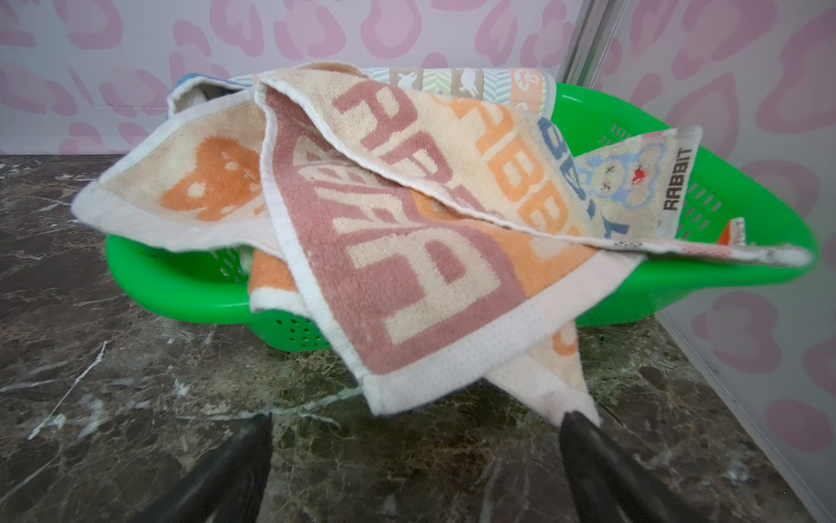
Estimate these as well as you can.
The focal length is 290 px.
Which side of the bright green basket located at (181, 290) would you tap to send it toward the middle of the picture, right or left?
left
If we cropped this photo down to only its left half, would the part of the bright green basket located at (181, 290) still be in it?
yes
